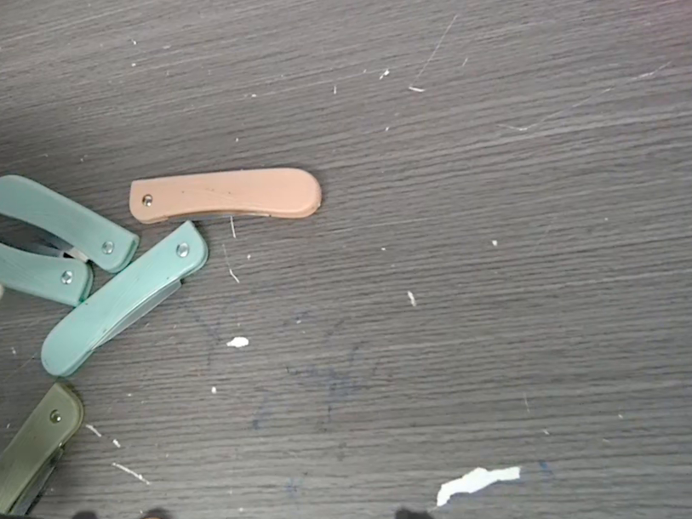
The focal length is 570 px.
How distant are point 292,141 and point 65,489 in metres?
0.188

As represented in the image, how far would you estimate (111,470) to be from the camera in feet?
0.844

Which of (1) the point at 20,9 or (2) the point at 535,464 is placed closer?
(2) the point at 535,464

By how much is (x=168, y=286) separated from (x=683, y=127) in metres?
0.237

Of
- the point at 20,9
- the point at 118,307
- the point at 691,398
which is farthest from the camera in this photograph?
the point at 20,9

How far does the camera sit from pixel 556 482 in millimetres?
238

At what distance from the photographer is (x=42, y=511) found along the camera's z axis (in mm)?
255

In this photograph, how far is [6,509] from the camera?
0.827 ft

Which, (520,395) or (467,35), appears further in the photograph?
(467,35)

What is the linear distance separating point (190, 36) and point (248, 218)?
0.110 metres

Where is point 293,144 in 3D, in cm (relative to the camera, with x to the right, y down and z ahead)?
(-2.8, -5.4, 28.3)

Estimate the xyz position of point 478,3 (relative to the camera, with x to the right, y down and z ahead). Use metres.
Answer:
(0.064, -0.119, 0.288)

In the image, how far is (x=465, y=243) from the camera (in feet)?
0.859

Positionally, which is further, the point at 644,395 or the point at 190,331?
the point at 190,331

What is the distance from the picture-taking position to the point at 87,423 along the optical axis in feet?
0.866

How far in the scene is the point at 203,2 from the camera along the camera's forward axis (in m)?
0.309

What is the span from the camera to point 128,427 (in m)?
0.261

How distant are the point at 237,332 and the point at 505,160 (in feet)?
0.466

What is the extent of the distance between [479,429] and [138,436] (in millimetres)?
150

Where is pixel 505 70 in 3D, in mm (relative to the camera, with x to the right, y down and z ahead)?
(73, -84, 278)

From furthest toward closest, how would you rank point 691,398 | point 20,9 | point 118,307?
point 20,9 → point 118,307 → point 691,398

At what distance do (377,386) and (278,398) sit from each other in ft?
0.143

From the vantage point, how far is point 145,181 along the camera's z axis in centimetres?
28.3
